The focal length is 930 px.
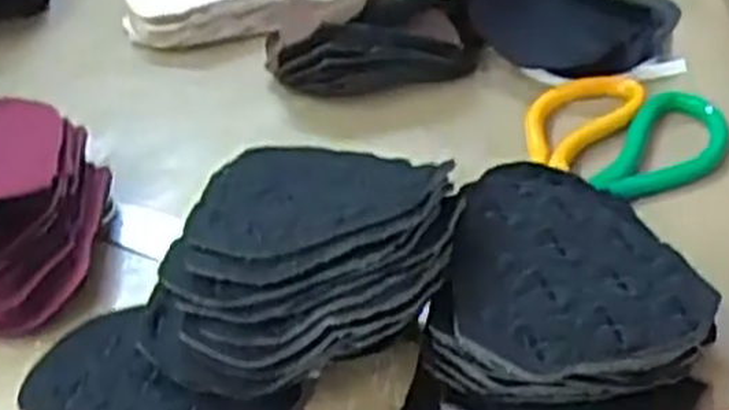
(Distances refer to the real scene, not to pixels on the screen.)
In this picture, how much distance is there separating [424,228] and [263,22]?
0.964 ft

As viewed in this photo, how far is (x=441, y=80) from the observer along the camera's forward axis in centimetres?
52.4

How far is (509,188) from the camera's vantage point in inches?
15.09

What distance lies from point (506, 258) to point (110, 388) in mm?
155

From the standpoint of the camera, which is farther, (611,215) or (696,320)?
(611,215)

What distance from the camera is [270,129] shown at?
50.7 centimetres

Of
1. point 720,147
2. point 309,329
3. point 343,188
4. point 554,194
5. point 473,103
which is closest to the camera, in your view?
point 309,329

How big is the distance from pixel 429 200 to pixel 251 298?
70 mm

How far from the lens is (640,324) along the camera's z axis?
32.0 cm

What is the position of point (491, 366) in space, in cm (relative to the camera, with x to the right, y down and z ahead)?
(4.4, 5.5, 31.9)

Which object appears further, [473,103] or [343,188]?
[473,103]

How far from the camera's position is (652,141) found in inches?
19.00

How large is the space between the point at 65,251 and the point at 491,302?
0.180 m

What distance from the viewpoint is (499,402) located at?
13.03 inches

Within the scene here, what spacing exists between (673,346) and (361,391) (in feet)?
0.385

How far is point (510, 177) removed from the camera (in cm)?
39.3

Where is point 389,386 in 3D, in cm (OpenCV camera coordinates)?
(1.0, 6.9, 35.7)

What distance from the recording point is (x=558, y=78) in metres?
0.516

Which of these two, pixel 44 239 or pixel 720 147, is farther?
pixel 720 147

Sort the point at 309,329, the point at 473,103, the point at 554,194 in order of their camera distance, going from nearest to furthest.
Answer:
the point at 309,329, the point at 554,194, the point at 473,103

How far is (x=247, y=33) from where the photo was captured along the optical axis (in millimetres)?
569

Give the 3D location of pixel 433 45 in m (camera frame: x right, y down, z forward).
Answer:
(0.039, -0.089, 0.513)

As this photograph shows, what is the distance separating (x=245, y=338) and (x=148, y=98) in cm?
24.9
